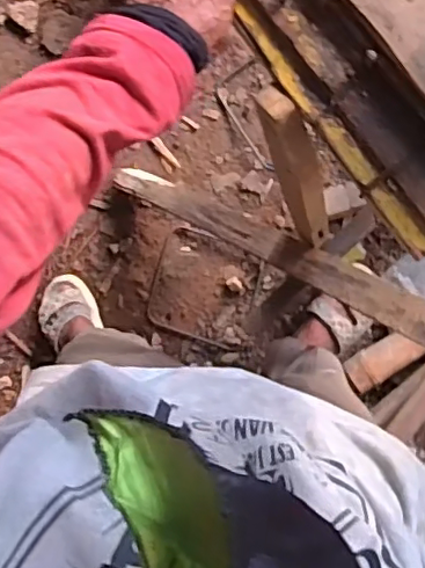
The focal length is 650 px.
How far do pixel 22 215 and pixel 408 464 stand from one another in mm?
347

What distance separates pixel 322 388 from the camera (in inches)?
30.73

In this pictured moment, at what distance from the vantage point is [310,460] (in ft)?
1.38

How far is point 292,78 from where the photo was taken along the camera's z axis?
1.751ft

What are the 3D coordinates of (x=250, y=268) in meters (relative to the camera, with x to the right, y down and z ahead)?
(0.085, -0.039, 1.413)

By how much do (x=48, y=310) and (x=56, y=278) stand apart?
7.8 cm

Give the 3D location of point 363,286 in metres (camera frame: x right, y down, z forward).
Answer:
(0.220, 0.001, 0.939)

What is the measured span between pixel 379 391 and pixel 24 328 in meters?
0.82

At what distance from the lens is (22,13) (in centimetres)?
142.8

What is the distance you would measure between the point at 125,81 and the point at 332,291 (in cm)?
62.0

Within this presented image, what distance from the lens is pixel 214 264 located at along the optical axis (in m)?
1.44

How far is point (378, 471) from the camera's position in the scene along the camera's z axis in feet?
1.69

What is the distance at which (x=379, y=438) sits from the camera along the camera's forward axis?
0.54 meters

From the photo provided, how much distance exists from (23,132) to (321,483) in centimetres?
27.3

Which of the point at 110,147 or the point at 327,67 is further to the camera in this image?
the point at 327,67

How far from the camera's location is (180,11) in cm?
46.3

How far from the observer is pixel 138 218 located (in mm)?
1449

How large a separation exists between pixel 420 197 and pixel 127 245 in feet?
3.35

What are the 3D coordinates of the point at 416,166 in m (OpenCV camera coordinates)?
(0.169, -0.097, 0.517)
